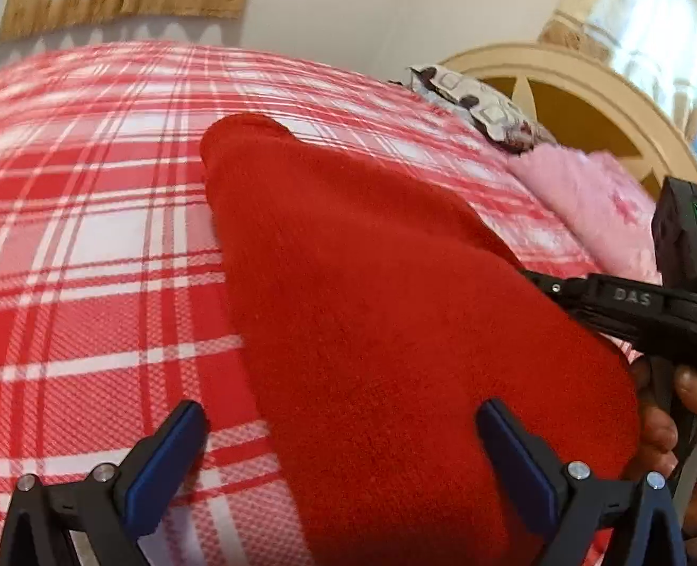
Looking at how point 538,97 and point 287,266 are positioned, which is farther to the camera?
point 538,97

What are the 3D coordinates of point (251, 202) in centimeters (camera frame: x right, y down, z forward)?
(-4.3, -3.7, 13.9)

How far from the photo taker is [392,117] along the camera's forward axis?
1.858ft

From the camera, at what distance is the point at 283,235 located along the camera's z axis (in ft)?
0.415

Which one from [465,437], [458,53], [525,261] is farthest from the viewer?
[458,53]

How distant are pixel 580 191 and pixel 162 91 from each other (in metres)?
0.781

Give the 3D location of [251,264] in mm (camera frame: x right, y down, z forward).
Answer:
(-38, -8, 124)

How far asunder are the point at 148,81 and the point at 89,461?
1.668 ft

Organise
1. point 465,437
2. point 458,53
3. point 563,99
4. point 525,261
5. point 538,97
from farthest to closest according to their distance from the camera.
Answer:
point 458,53 > point 538,97 > point 563,99 > point 525,261 > point 465,437

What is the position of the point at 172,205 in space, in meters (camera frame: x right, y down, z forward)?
(-0.108, -0.050, 0.177)

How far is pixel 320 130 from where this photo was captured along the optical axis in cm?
34.8

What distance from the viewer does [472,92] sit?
2.922ft

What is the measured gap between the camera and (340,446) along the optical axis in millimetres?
87

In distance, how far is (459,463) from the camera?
0.085m

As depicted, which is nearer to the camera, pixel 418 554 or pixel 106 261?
pixel 418 554

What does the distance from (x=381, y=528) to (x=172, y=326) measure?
0.371ft

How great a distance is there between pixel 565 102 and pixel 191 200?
1.289 m

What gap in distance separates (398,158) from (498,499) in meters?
0.373

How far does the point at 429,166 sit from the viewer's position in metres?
0.404

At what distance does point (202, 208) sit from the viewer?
185 mm

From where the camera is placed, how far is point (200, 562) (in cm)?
6.6

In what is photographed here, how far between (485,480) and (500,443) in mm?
13

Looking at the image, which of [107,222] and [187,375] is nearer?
[187,375]
